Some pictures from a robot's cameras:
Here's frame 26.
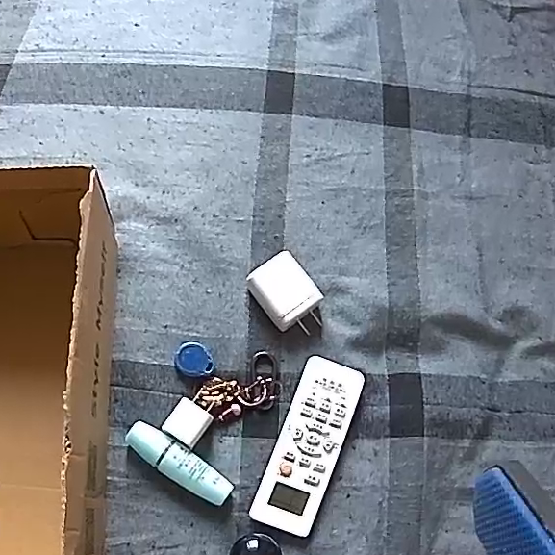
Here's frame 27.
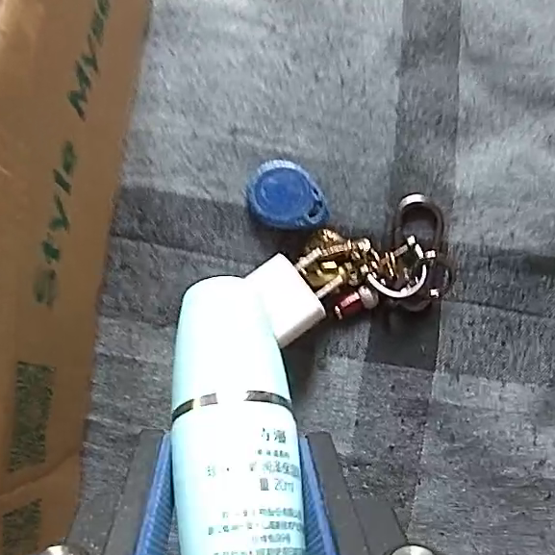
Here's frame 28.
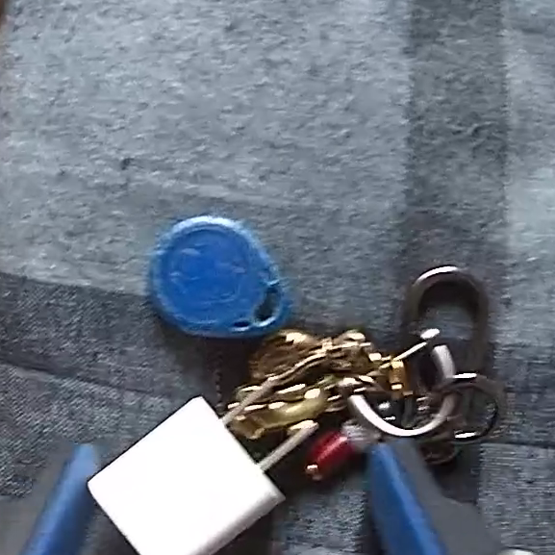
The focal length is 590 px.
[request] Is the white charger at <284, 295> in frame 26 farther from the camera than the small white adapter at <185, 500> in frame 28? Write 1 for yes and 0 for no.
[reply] 1
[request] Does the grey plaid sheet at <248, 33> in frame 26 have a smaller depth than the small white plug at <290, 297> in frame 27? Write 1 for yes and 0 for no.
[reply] 0
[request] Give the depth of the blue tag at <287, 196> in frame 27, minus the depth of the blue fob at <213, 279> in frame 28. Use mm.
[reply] 99 mm.
